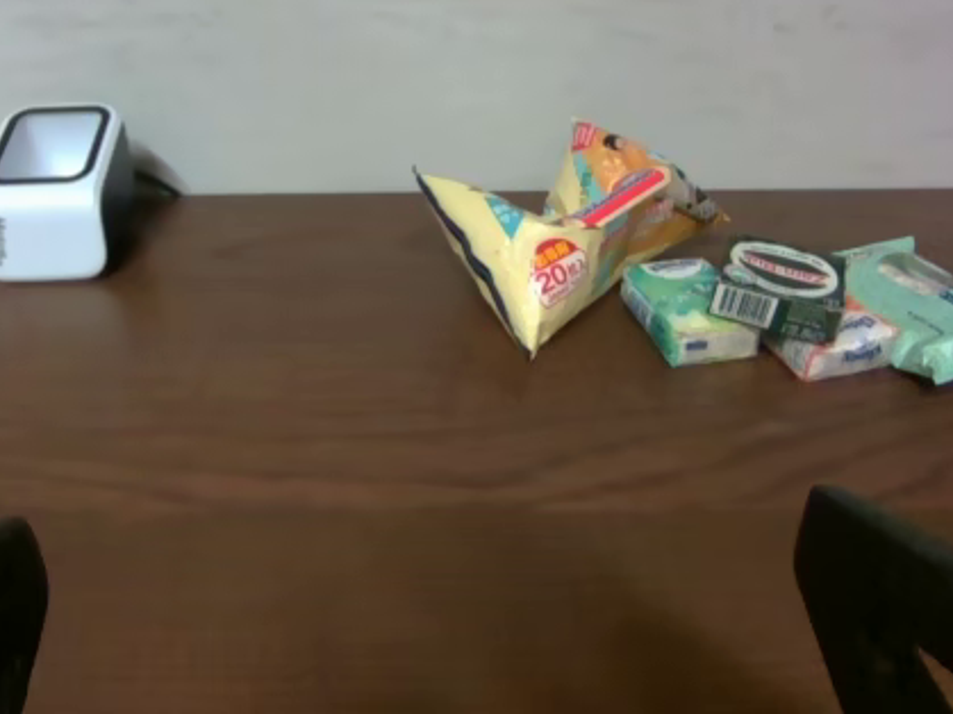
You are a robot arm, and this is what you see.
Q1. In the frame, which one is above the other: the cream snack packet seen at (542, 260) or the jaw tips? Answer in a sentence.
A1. In the frame, the cream snack packet seen at (542, 260) is above the jaw tips.

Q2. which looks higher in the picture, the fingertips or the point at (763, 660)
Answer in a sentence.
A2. The fingertips are higher in the picture.

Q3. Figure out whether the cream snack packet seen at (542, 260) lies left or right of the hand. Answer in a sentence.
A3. Measured against the claw, the cream snack packet seen at (542, 260) lies right.

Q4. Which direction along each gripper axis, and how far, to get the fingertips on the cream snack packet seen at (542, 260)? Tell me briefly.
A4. It's 0.076 m right, 0.079 m down and 0.313 m forward.

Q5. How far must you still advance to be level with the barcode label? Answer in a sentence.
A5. Looking down the gripper's axis, the fingertips are behind the barcode label by 0.287 m.

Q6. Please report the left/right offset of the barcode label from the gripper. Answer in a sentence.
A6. I need to move sideways to line up with the barcode label, and the move is 0.179 m right.

